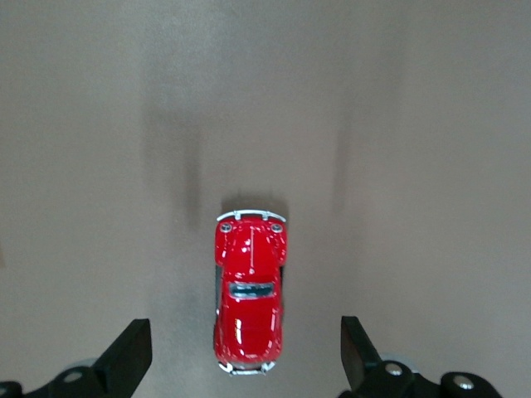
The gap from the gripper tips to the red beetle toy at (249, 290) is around 30 mm.
